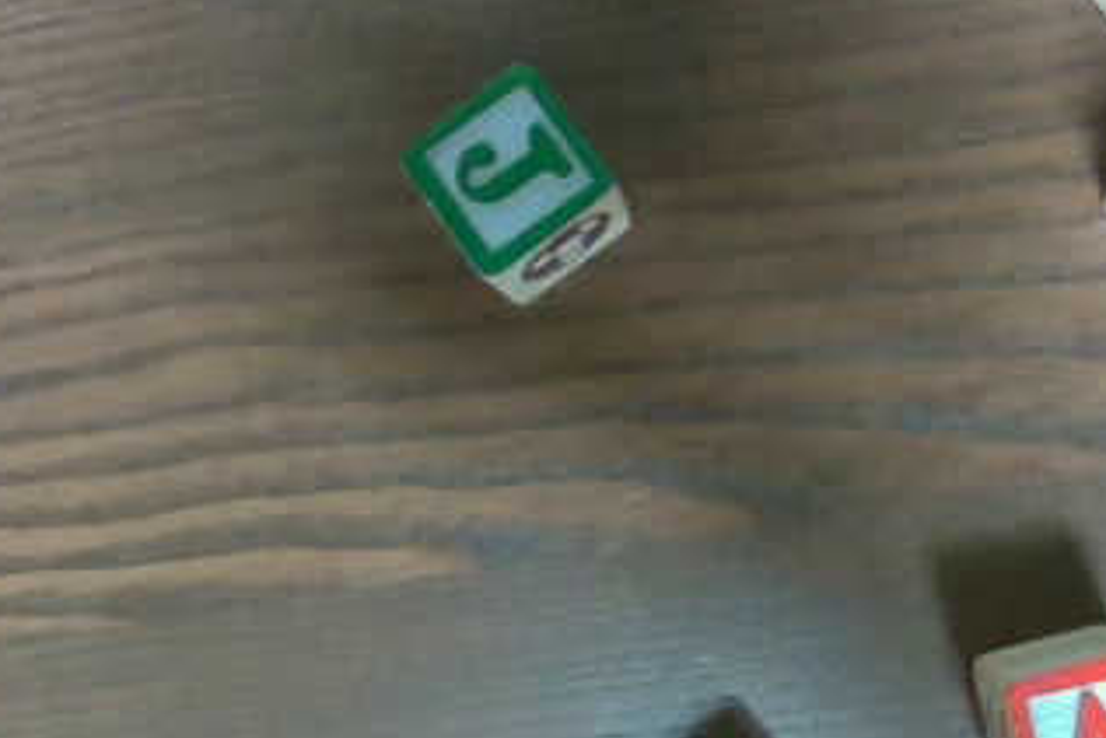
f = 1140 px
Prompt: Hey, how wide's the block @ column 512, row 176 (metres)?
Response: approx. 0.029 m

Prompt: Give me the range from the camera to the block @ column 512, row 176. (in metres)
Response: approx. 0.205 m

